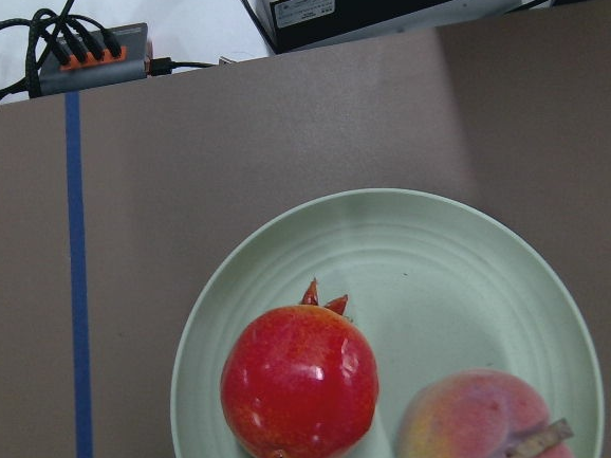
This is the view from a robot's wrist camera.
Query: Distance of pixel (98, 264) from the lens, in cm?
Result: About 31.1 cm.
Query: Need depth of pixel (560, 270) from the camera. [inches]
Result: About 11.5 in.
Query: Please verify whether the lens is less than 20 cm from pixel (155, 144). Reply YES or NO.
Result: NO.
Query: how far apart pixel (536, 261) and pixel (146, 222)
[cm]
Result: About 23.6 cm.
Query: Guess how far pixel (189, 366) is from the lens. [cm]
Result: About 26.7 cm.
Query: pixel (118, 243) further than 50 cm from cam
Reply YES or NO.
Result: NO.
